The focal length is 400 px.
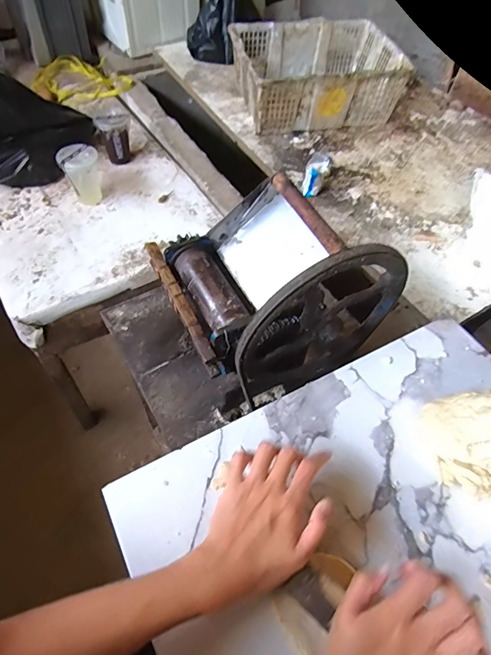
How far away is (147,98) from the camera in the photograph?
1.310 metres

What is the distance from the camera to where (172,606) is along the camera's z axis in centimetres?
29.5

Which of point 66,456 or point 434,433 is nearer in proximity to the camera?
point 434,433

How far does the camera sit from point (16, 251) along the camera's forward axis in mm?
924

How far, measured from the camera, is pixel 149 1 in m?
1.322

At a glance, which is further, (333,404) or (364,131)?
(364,131)

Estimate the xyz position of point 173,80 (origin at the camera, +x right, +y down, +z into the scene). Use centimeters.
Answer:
(-26.0, -88.9, 145.0)

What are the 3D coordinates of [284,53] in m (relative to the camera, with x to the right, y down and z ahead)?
(0.126, -0.879, 1.289)

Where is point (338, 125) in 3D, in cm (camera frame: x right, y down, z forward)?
(28.3, -61.3, 121.9)

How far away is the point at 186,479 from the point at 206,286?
25.9cm

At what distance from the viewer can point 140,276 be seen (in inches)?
36.02

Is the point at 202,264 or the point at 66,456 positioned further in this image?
the point at 66,456

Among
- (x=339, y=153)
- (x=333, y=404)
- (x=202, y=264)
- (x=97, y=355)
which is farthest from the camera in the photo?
(x=97, y=355)

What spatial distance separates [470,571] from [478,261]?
73.5cm

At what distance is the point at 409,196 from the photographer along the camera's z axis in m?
1.058

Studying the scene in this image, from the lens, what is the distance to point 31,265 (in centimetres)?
89.7

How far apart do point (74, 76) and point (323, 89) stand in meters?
0.883

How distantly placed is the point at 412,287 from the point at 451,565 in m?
0.611

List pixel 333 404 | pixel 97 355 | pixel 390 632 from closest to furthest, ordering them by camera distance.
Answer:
pixel 390 632, pixel 333 404, pixel 97 355

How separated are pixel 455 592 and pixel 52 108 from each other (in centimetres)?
129.5

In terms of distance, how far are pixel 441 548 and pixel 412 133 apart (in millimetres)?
1212

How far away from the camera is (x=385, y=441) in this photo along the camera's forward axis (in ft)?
1.486

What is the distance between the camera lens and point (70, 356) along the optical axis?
1415mm
